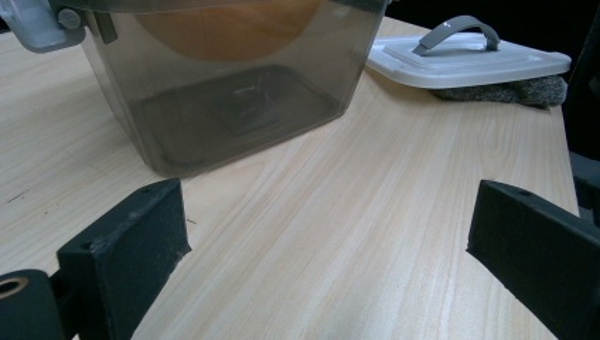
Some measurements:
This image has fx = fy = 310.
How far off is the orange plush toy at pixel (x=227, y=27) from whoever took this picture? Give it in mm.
161
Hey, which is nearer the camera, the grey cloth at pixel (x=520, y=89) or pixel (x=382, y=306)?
pixel (x=382, y=306)
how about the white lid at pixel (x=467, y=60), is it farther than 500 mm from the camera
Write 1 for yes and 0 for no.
0
